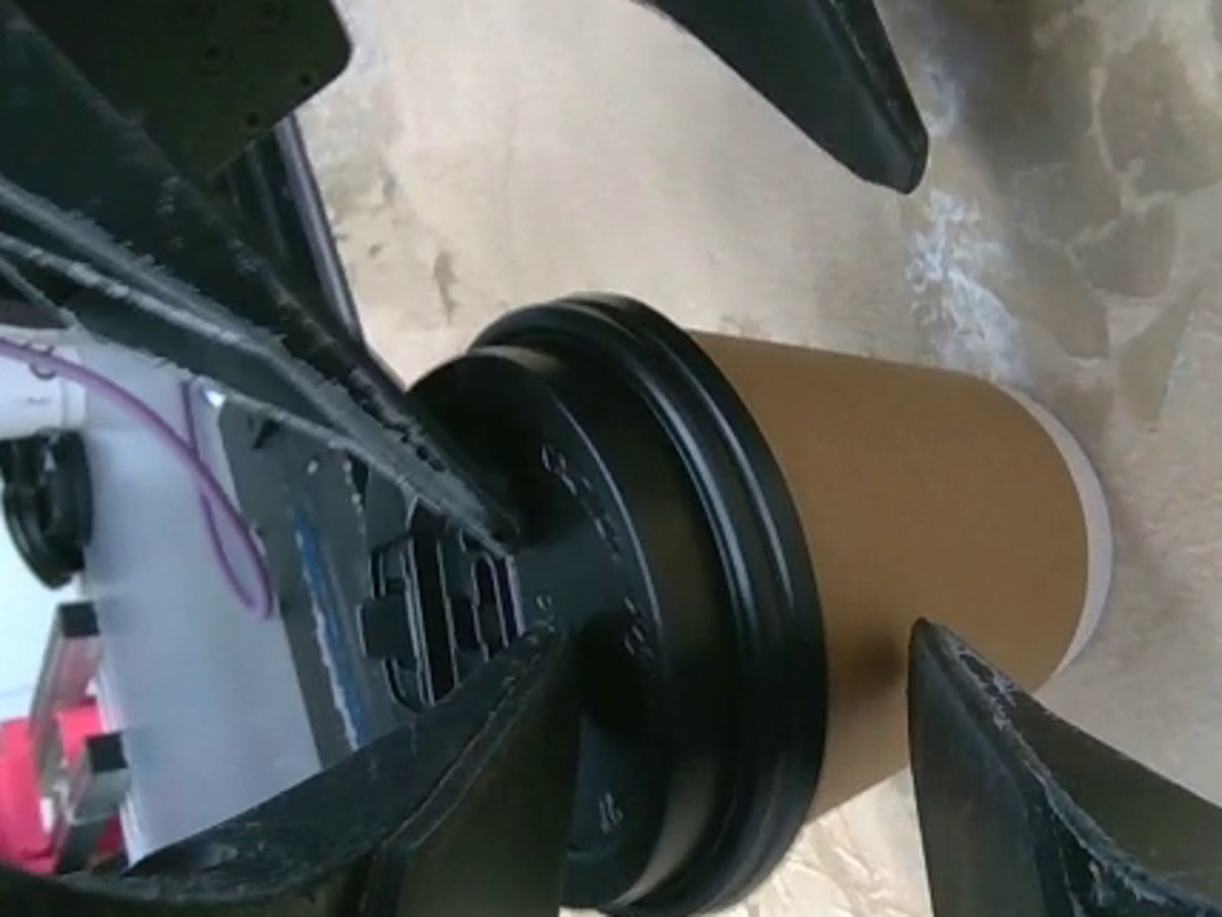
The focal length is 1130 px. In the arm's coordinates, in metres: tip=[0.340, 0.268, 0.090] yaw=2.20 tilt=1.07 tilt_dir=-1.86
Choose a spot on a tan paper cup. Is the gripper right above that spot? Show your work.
Tan paper cup: at (949, 507)
Going straight down, the gripper lands at: (748, 646)
Offset right in the picture ≈ 0.008 m
Offset up in the picture ≈ 0.018 m
Picture right, in the arm's axes = (cos(yaw), sin(yaw)) = (cos(2.20), sin(2.20)) = (-0.589, 0.808)
Picture up, in the arm's axes = (-sin(yaw), cos(yaw)) = (-0.808, -0.589)
Move = offset right × picture right + offset up × picture up = 0.008 × (-0.589, 0.808) + 0.018 × (-0.808, -0.589) = (-0.019, -0.004) m
New position = tip + move = (0.340, 0.268) + (-0.019, -0.004) = (0.321, 0.264) m
Distance to move = √((-0.019)² + (-0.004)²) = 0.019 m
Lined up (within 0.02 m)? 0.019 < 0.02, so yes
